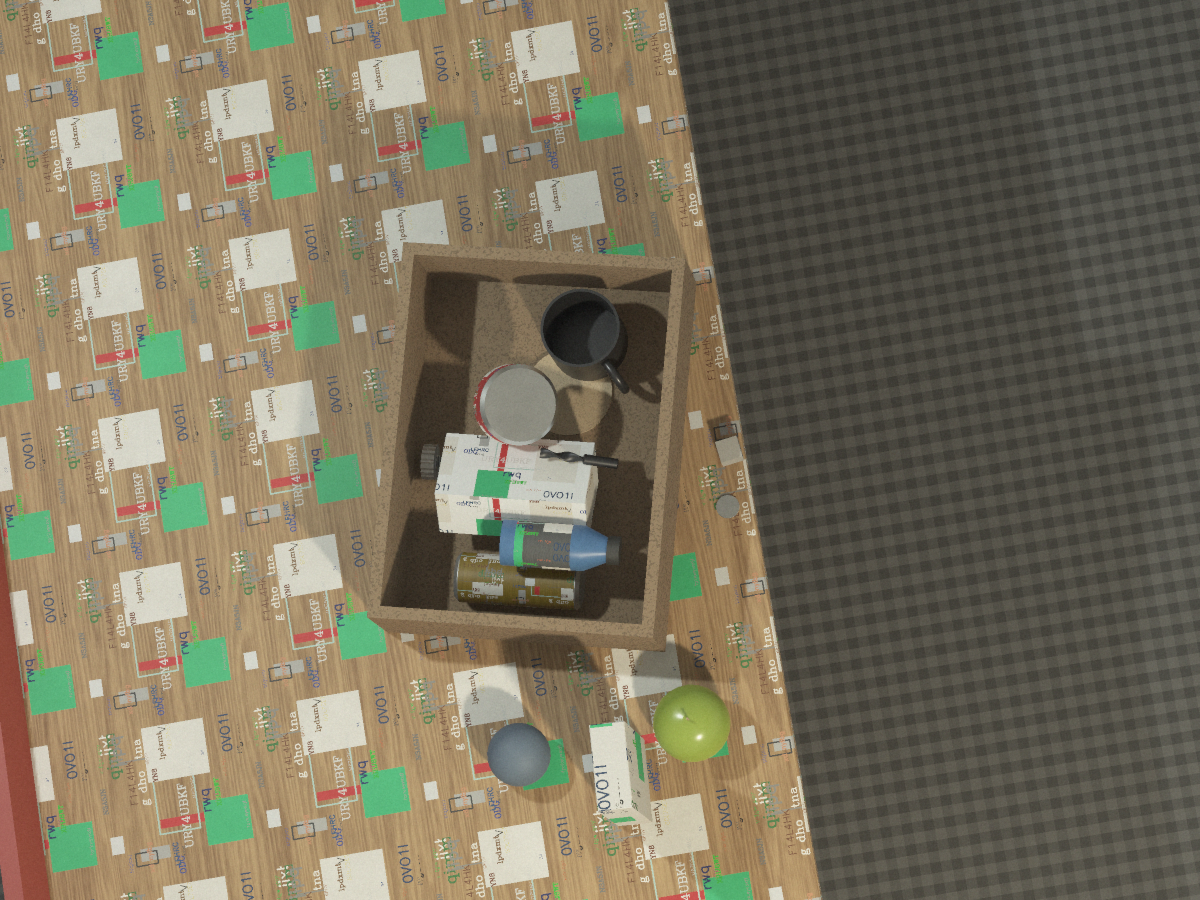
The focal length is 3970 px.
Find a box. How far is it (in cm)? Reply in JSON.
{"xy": [512, 484], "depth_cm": 413.5}
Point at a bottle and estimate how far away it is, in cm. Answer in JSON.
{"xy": [556, 546], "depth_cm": 411.2}
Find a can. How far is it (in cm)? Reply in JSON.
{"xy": [515, 404], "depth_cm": 413.4}
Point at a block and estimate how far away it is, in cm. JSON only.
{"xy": [729, 451], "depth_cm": 420.0}
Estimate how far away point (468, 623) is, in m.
4.104
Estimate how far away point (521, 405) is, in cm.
413.6
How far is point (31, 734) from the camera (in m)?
4.263
